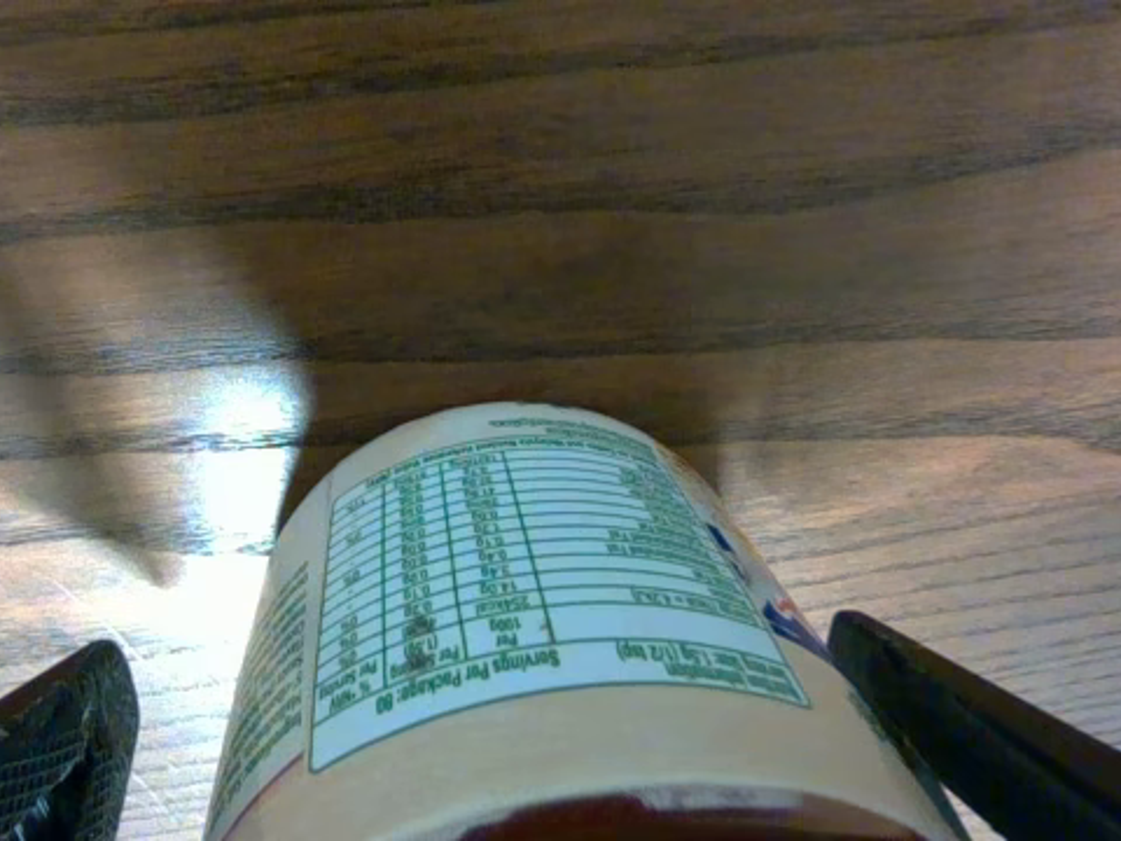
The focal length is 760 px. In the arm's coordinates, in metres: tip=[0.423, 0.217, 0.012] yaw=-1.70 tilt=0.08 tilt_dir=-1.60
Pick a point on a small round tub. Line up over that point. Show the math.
Small round tub: pixel (514, 582)
Going straight down, the gripper lands at: (449, 590)
Error right in the picture ~ 0.004 m
Error up in the picture ~ 0.029 m
Picture right, in the arm's axes = (cos(yaw), sin(yaw)) = (cos(-1.70), sin(-1.70)) = (-0.129, -0.992)
Picture up, in the arm's axes = (-sin(yaw), cos(yaw)) = (0.992, -0.129)
Move = error right * picture right + error up * picture up = 0.004 * (-0.129, -0.992) + 0.029 * (0.992, -0.129) = (0.028, -0.008) m
Target = tip + move = (0.423, 0.217) + (0.028, -0.008) = (0.451, 0.209) m
Length of the move = sqrt(0.028**2 + (-0.008)**2) = 0.029 m
Lined up to begin with (within 0.02 m)? 0.029 >= 0.02, so no
